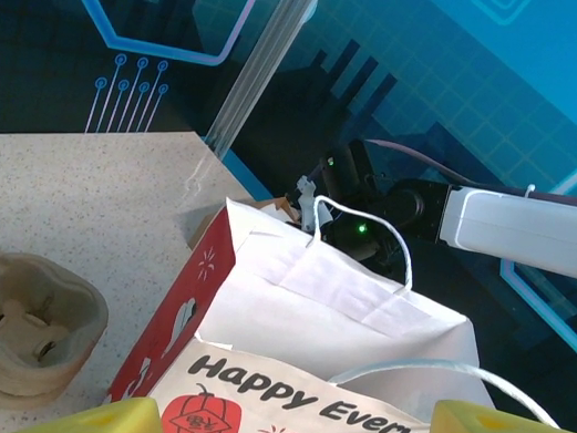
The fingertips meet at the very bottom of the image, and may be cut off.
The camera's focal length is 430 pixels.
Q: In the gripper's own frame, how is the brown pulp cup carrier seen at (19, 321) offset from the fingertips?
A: Left: 23.3 centimetres; down: 13.5 centimetres; forward: 22.6 centimetres.
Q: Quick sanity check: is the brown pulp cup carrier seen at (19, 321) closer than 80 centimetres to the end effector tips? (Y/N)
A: Y.
